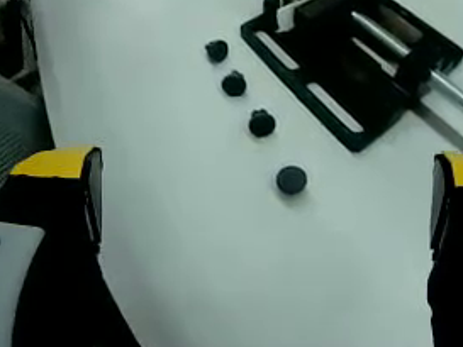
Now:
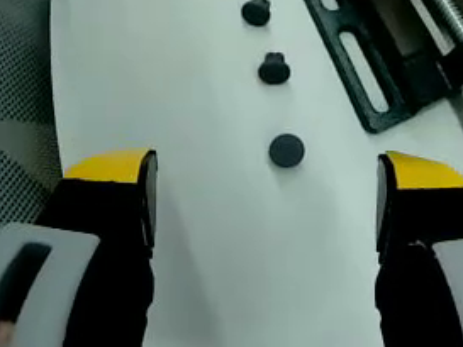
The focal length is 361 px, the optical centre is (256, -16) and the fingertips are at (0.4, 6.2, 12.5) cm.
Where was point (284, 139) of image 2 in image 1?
[287, 171]
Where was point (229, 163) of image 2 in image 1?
[240, 203]
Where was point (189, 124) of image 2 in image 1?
[198, 179]
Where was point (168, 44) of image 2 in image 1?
[164, 124]
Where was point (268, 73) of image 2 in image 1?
[257, 126]
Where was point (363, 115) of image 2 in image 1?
[345, 139]
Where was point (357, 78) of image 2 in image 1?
[330, 113]
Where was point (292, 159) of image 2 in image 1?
[298, 186]
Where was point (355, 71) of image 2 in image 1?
[327, 109]
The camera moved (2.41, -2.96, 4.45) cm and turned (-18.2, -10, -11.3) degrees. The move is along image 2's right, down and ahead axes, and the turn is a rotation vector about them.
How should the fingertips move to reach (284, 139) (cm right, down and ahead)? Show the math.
Match in image 1: (287, 171)
Lens distortion: too large to triangulate
Depth by eye ~ 17.9 cm
Right of the camera ~ 1.5 cm
Down from the camera ~ 8.3 cm
From the fingertips = (right, down, depth) - fingertips = (1.5, 8.3, 17.9) - (0.4, 6.2, 12.5) = (1.1, 2.1, 5.4) cm
Between the fingers? no
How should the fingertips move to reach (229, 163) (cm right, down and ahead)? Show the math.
Match in image 1: (240, 203)
Lens distortion: too large to triangulate
Depth by eye ~ 18.3 cm
Right of the camera ~ -1.5 cm
Down from the camera ~ 10.0 cm
From the fingertips = (right, down, depth) - fingertips = (-1.5, 10.0, 18.3) - (0.4, 6.2, 12.5) = (-1.9, 3.8, 5.8) cm
Between the fingers? no
